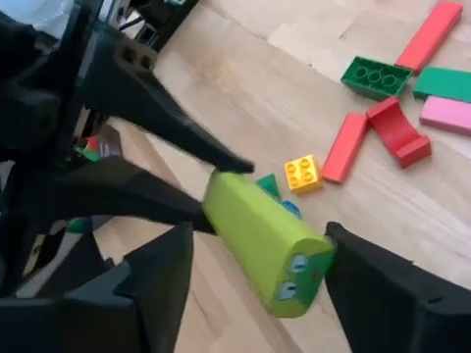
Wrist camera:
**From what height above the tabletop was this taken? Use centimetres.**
The camera is 33.0 centimeters above the tabletop.

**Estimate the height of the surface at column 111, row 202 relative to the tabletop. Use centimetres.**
Relative to the tabletop, the height of the surface at column 111, row 202 is 24.6 centimeters.

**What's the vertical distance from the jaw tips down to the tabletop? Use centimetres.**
To bring its tips level with the tabletop, the hand must descend 23.3 centimeters.

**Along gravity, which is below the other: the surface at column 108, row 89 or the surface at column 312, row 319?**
The one that's lower is the surface at column 312, row 319.

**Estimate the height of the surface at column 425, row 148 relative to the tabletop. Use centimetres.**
The surface at column 425, row 148 is 2.0 centimeters above the tabletop.

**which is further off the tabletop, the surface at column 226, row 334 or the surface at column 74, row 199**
The one that's higher is the surface at column 74, row 199.

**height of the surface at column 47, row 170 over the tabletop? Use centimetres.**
The surface at column 47, row 170 is 26.9 centimeters above the tabletop.

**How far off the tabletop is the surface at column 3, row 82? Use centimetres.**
The surface at column 3, row 82 is 29.6 centimeters above the tabletop.

